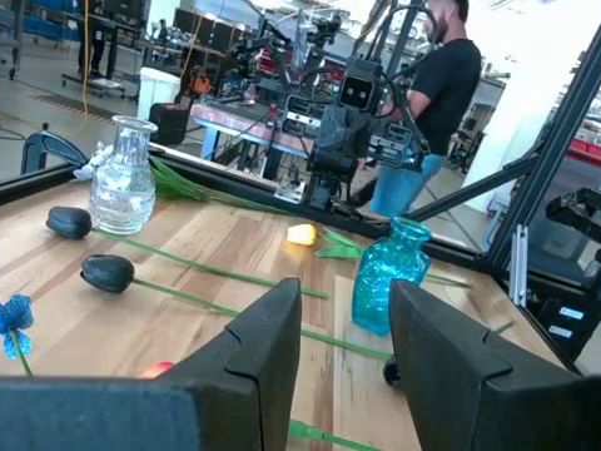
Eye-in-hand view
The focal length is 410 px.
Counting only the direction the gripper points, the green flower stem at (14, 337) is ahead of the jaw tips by 0.13 meters.
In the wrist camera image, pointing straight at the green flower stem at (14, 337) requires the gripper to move down.
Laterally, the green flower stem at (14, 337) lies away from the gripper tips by 0.21 meters left.
